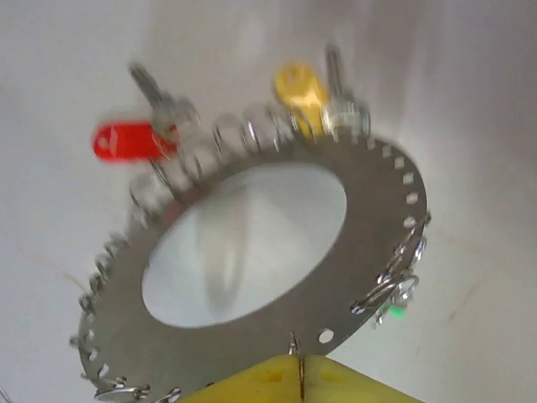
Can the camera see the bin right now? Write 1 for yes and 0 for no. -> 0
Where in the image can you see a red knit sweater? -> no red knit sweater in view
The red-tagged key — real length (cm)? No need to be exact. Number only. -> 4
